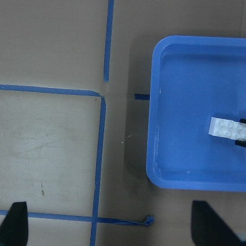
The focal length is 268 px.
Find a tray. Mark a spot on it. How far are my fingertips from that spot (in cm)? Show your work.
Where the fingertips would meet: at (110, 204), depth ~ 16.0 cm
Tray: at (181, 84), depth ~ 48.8 cm
Forward = object depth - fingertip depth = 48.8 - 16.0 = 32.8 cm
Right of the fingertips ~ 15.3 cm
Down from the fingertips ~ -9.9 cm
Total distance = sqrt(forward**2 + right**2 + down**2) = sqrt(32.8**2 + 15.3**2 + (-9.9)**2) = 37.5 cm
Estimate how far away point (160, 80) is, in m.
0.49
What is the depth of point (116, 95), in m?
0.49
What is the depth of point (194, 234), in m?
0.14
